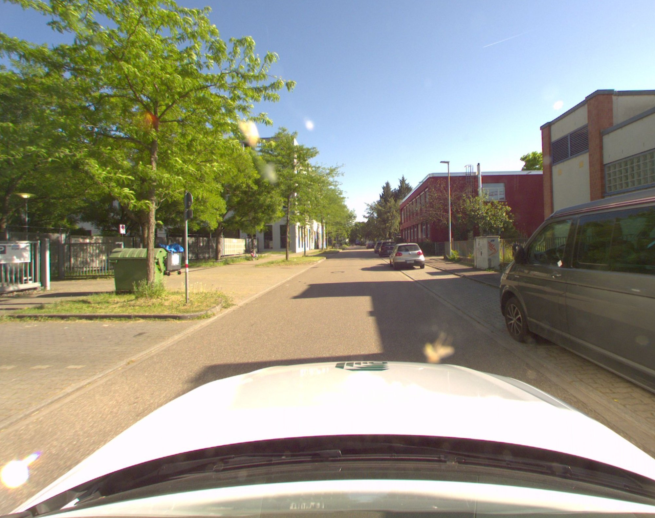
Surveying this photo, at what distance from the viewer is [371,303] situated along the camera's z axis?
8131 mm

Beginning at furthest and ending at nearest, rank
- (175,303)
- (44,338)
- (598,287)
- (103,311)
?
(175,303) > (103,311) > (44,338) > (598,287)

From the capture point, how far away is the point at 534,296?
13.4 feet

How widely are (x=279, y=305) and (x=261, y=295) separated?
2226mm

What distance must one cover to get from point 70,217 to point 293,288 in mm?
21958

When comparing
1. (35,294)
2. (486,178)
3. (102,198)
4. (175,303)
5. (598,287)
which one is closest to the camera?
(598,287)

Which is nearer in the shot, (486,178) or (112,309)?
(112,309)

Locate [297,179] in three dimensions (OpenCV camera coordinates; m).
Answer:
(-1.89, -5.18, 20.92)

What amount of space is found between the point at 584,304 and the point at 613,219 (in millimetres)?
913

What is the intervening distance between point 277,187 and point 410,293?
2145 cm

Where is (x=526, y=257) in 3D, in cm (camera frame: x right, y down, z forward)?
(290, -2, 438)

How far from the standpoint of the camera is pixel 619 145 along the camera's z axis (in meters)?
8.97

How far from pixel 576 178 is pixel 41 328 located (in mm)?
16005

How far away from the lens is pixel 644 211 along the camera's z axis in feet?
8.22

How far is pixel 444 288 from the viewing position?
33.9 ft

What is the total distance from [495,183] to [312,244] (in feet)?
143

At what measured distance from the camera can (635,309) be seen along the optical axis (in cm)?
249

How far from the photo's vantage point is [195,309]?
771cm

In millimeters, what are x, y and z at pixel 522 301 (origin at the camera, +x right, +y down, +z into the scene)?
(2798, 598, 4342)

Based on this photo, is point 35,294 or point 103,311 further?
point 35,294

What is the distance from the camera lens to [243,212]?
2688 cm

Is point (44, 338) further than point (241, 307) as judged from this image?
No

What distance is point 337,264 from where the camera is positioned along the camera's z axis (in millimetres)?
23921
